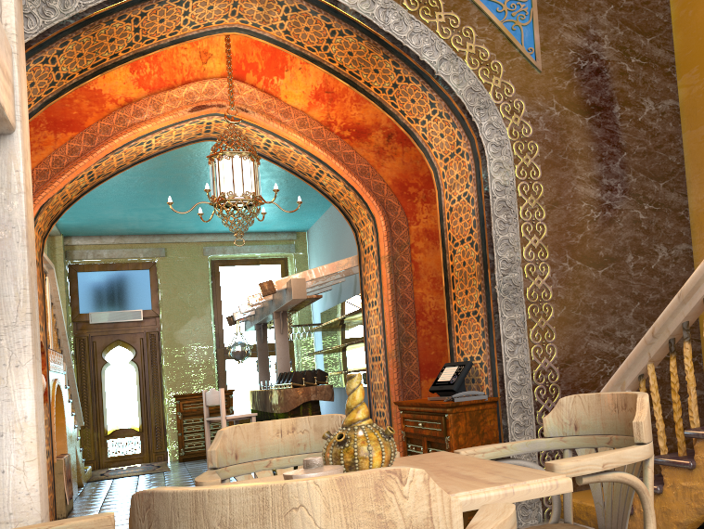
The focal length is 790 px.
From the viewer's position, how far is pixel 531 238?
649 cm

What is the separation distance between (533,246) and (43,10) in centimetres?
384

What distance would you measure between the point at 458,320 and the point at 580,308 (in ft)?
3.74

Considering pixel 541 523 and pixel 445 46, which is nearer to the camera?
pixel 541 523

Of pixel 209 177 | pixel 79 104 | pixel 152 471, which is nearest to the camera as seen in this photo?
pixel 79 104

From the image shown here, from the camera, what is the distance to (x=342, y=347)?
12992 millimetres

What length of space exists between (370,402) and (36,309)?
6.89 metres

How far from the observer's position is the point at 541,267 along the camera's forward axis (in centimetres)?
648

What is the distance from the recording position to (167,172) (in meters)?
12.1

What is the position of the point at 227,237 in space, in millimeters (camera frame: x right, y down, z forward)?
(-2447, -525, 16957)

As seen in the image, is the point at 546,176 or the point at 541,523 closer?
the point at 541,523

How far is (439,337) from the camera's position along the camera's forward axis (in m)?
9.54

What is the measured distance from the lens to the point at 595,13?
696 cm

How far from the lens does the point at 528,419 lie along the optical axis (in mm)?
6156

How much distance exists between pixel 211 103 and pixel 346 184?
67.3 inches

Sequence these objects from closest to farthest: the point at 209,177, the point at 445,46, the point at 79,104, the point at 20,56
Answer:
the point at 20,56, the point at 445,46, the point at 79,104, the point at 209,177

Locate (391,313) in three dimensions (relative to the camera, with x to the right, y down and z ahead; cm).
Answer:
(48, 57, 937)

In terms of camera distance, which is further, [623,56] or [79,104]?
[79,104]

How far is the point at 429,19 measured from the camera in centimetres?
656

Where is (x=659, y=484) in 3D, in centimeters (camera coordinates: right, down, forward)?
(199, 143, 477)

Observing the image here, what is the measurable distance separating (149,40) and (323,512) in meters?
6.17

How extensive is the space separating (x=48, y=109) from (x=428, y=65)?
14.4ft

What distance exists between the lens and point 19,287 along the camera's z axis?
3.59 metres
